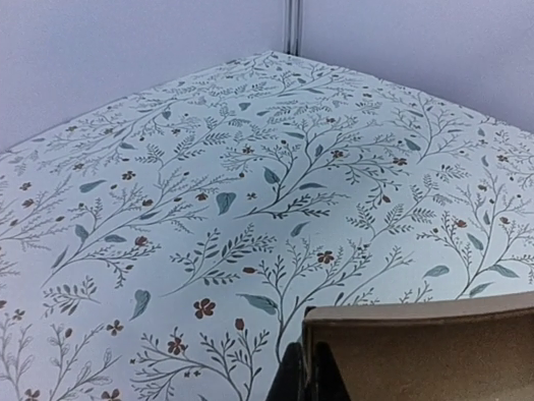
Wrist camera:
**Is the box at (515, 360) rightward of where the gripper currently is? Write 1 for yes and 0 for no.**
1

